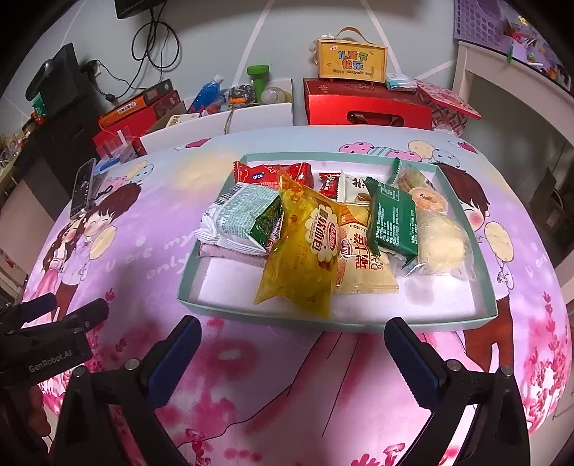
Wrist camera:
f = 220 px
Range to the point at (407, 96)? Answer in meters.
0.436 m
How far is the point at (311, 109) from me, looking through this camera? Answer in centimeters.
43.2 cm
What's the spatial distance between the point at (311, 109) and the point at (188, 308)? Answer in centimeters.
47.7 cm
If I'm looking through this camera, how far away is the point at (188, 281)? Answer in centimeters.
19.3 cm
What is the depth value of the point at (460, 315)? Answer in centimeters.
16.0 cm
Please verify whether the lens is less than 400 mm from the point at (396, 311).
yes
